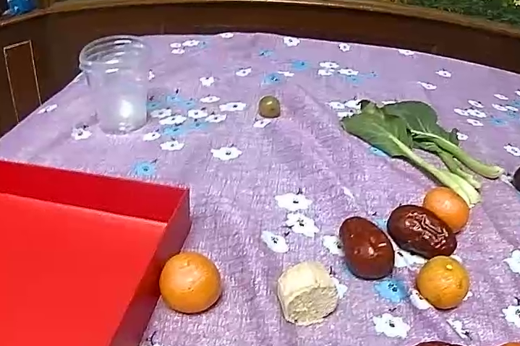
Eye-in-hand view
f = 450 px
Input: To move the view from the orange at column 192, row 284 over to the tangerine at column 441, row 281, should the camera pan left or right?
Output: right
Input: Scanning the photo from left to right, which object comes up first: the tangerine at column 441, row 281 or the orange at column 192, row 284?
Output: the orange
